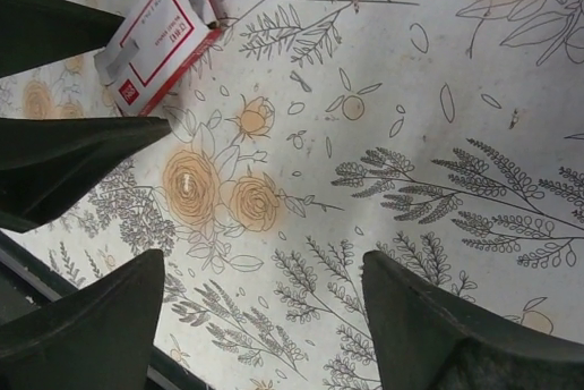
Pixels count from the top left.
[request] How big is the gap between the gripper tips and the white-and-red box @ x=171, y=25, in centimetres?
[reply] I estimate 11.8 centimetres.
